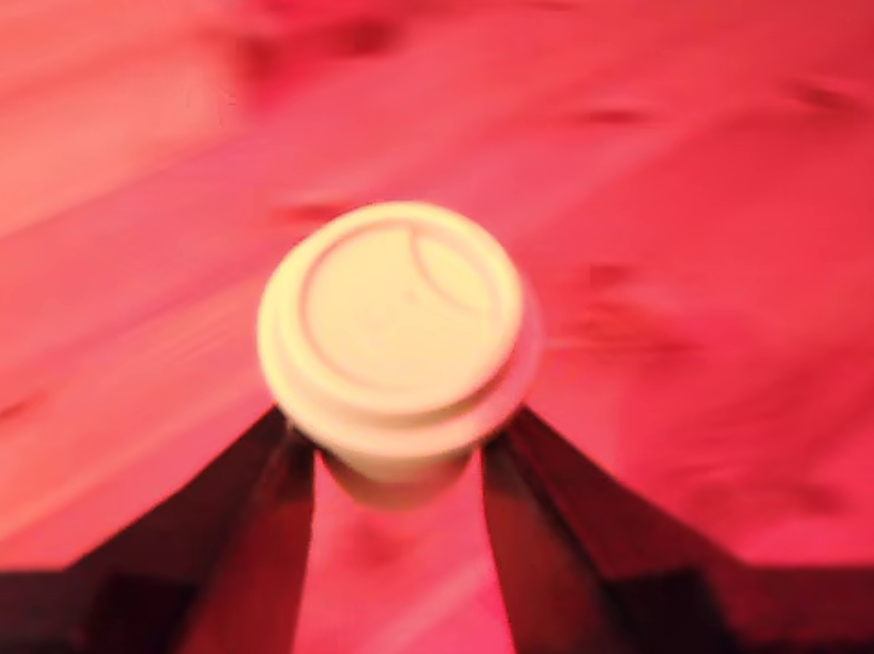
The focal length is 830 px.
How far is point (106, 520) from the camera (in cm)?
27.4
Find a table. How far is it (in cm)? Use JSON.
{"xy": [721, 179], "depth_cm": 38.8}
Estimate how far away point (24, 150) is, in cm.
34.8
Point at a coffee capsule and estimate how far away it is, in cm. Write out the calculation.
Position in the image: (397, 321)
Opposite edges: (317, 229), (478, 443)
Apparent size = √((478 − 317)² + (443 − 229)²) = 268 px
Actual size ≈ 3.5 cm
Distance = focal length × actual size / apparent size = 830 × 3.5 / 268 = 10.8 cm
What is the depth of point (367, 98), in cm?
42.9
